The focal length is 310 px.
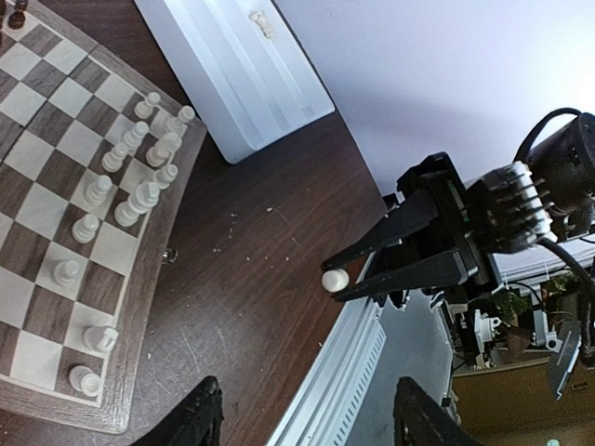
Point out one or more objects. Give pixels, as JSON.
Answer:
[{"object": "white rectangular tray", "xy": [232, 93]}]

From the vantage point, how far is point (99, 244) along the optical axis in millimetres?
186

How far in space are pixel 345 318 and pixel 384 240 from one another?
29.6 cm

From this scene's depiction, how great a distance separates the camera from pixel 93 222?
0.164 meters

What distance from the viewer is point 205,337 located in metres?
0.262

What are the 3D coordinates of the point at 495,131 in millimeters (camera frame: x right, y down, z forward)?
(416, -221, 578)

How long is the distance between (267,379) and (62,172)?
270 mm

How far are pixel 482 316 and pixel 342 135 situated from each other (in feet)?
3.525

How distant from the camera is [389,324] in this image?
21.82 inches

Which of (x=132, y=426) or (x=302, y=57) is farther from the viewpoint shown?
(x=302, y=57)

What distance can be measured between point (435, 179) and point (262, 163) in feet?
0.850

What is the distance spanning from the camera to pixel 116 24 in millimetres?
249

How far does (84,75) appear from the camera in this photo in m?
0.193

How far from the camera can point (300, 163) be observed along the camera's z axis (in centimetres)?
46.6

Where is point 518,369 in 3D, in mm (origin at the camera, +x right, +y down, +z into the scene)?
(1841, 1190, 2118)

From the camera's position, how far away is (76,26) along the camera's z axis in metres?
0.210

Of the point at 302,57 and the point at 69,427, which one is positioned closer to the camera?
the point at 69,427

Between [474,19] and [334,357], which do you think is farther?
[474,19]
